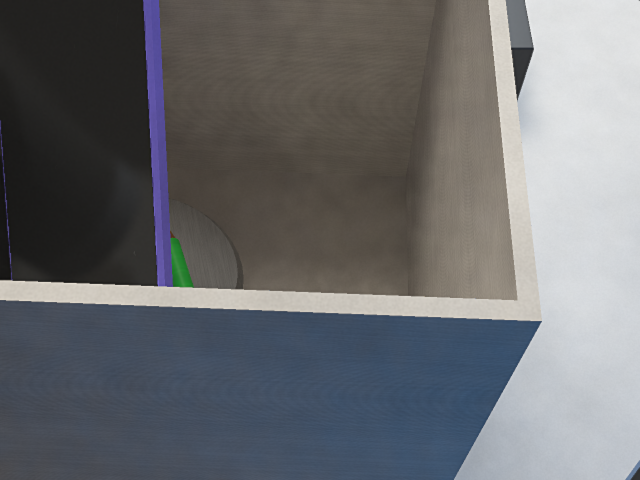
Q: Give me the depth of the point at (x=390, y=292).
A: 42.8 centimeters
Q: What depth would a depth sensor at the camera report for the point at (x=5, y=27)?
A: 29.7 centimeters
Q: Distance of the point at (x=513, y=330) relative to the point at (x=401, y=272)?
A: 25.0 centimeters
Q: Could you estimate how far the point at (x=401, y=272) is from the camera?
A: 43.4 centimeters
